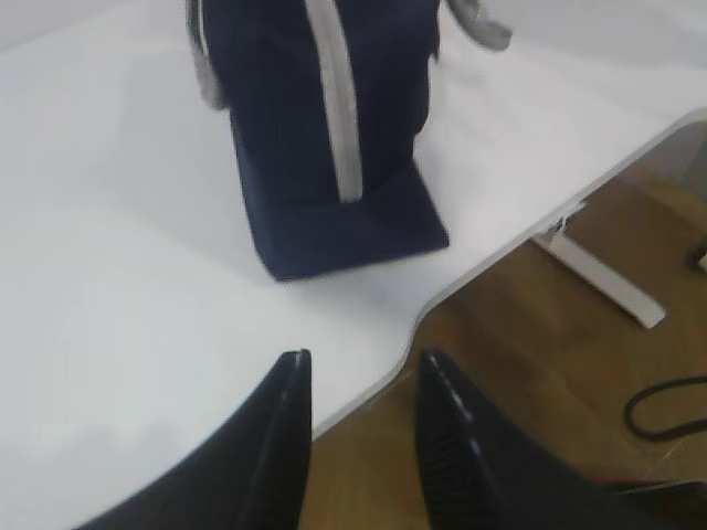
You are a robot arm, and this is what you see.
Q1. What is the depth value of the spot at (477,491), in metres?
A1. 0.071 m

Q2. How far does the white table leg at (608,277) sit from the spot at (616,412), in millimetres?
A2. 310 mm

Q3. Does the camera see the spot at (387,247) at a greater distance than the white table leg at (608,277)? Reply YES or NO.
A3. NO

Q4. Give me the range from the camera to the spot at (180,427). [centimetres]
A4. 35.4 cm

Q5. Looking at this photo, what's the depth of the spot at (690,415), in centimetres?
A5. 103.7 cm

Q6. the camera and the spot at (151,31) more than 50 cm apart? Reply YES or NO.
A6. YES

